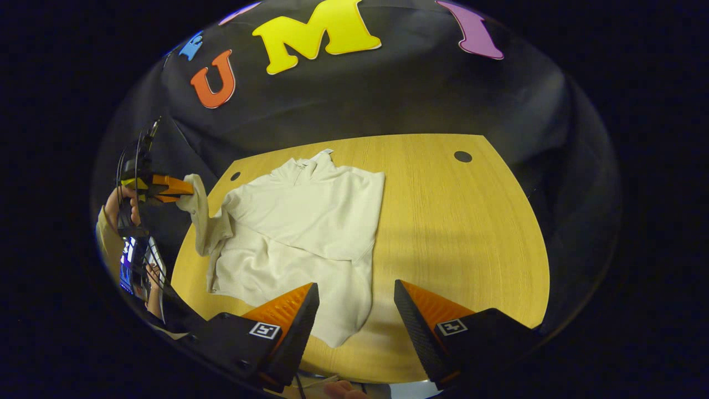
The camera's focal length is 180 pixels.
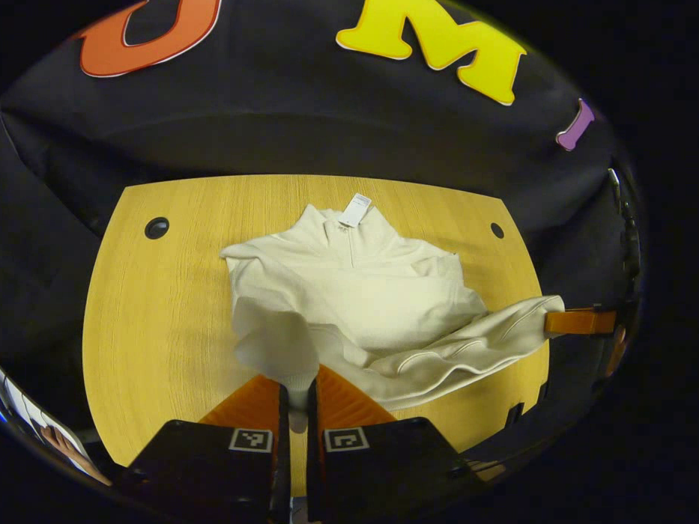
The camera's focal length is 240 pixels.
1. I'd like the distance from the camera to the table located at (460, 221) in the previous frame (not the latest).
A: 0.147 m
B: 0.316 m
B
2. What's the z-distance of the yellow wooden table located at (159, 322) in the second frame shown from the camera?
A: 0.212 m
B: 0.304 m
A
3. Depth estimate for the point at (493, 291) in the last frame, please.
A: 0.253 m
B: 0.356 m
B
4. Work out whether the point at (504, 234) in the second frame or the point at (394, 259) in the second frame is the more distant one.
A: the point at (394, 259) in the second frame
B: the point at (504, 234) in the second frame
B
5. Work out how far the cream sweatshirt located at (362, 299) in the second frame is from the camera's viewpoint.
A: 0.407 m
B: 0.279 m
B
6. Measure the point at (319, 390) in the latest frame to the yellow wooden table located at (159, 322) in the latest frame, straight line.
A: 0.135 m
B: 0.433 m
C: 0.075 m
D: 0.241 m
D
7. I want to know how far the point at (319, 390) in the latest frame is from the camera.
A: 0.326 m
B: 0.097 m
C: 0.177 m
B
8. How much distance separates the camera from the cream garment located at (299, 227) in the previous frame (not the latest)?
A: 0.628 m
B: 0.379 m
B
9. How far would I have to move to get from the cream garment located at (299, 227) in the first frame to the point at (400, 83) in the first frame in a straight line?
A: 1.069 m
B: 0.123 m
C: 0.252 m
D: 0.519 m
D
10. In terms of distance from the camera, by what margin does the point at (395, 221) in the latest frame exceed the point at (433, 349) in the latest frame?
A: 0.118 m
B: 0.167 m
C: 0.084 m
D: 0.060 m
A
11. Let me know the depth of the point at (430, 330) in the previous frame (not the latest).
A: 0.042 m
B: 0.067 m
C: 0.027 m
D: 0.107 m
B
